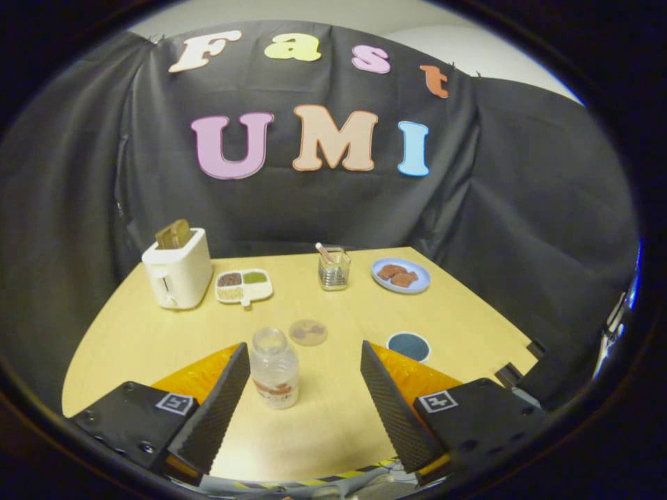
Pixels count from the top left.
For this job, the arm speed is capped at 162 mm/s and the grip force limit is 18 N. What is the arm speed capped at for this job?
The arm speed is capped at 162 mm/s.
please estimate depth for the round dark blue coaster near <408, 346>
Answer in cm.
34.3
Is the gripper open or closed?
The gripper is open
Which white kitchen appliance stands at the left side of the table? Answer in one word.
Toaster
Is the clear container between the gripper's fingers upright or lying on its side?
It is upright
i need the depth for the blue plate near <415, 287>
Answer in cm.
63.0
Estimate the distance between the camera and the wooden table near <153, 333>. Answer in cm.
35.0
